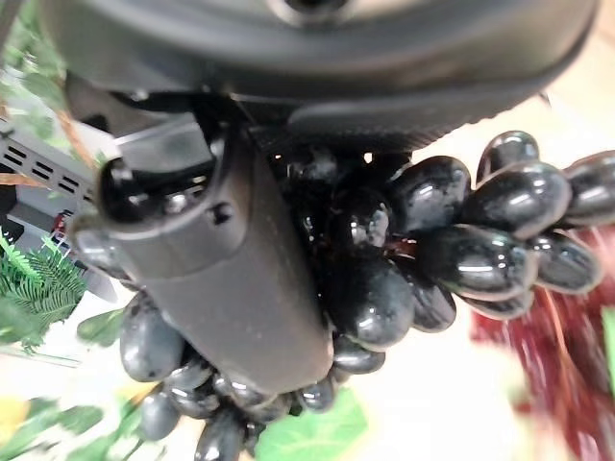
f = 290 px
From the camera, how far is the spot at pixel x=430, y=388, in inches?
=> Roughly 8.0 in from the viewpoint.
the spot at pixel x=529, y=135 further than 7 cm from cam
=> yes
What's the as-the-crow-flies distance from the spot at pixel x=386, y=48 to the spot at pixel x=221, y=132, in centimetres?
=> Approximately 3.3 cm.
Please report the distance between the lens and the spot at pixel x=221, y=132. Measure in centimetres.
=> The spot at pixel x=221, y=132 sits about 5.8 cm away.
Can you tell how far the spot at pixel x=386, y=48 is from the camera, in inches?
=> It's 1.7 in away.
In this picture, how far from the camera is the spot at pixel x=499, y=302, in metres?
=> Somewhere near 0.088 m.
